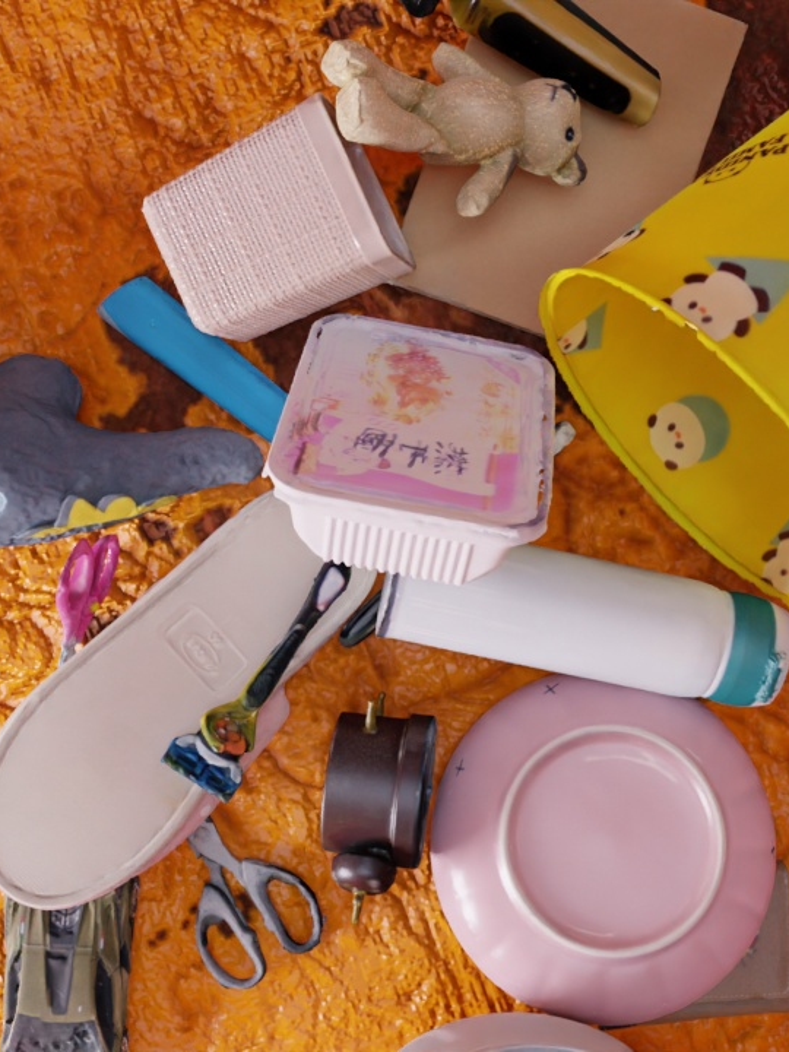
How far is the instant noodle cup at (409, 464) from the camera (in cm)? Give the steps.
Edges: (266, 457), (555, 455)
Actual size across the view ≈ 15.0 cm
Size in the image = √((555 − 266)² + (457 − 455)²) = 289 px
Focal length ≈ 1340 px
Depth = focal length × actual size / size in the image = 1340 × 15.0 / 289 = 69.6 cm
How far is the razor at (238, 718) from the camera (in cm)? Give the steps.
Edges: (331, 562), (197, 786)
Actual size across the view ≈ 13.7 cm
Size in the image = √((331 − 197)² + (786 − 562)²) = 261 px
Depth = focal length × actual size / size in the image = 1340 × 13.7 / 261 = 70.3 cm
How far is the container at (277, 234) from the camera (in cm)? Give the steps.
Edges: (169, 274), (377, 178)
Actual size across the view ≈ 12.2 cm
Size in the image = √((377 − 169)² + (274 − 178)²) = 229 px
Depth = focal length × actual size / size in the image = 1340 × 12.2 / 229 = 71.4 cm
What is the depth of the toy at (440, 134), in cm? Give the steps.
Edges: (324, 76), (582, 161)
Actual size across the view ≈ 14.1 cm
Size in the image = √((582 − 324)² + (161 − 76)²) = 272 px
Depth = focal length × actual size / size in the image = 1340 × 14.1 / 272 = 69.5 cm
